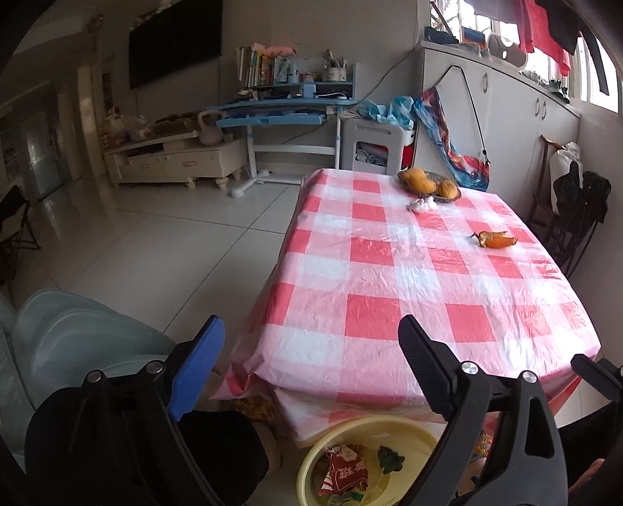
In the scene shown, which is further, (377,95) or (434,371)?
(377,95)

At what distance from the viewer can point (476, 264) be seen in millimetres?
287

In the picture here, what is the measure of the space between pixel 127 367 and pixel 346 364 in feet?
0.953

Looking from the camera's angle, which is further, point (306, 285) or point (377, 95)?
point (377, 95)

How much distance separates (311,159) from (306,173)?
0.110 metres

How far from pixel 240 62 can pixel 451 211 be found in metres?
1.482

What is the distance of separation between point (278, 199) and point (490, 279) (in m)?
1.273

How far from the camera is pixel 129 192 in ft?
5.454

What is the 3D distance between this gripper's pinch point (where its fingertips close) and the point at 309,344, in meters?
0.080

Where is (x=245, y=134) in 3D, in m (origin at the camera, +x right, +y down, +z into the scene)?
(-0.427, -0.786, 1.417)

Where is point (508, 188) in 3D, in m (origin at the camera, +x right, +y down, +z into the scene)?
(1.244, -0.404, 1.072)

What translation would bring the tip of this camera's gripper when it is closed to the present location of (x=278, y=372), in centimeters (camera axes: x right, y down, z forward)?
(-2.5, 6.1, 4.5)

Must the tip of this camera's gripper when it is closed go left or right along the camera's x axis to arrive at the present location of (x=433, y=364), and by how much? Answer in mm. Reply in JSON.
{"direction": "right", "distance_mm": 48}

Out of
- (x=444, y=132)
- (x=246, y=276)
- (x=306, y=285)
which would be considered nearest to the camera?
(x=306, y=285)

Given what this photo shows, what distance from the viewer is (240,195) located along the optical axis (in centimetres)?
143.6

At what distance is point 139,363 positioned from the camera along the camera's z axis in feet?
0.827

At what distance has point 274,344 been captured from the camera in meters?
0.196

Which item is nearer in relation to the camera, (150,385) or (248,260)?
(150,385)

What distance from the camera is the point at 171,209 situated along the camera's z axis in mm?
1343

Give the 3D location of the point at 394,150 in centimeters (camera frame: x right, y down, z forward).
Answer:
(45.0, -54.6, 113.2)

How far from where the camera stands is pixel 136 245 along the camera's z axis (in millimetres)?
1046

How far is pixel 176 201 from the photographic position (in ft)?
4.704

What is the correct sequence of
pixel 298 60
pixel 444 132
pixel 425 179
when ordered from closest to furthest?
1. pixel 425 179
2. pixel 444 132
3. pixel 298 60

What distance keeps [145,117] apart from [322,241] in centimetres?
249.9

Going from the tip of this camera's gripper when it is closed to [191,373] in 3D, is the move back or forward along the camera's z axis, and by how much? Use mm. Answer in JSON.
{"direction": "back", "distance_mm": 56}

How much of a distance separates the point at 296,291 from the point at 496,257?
318 millimetres

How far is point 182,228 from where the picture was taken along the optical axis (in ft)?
3.786
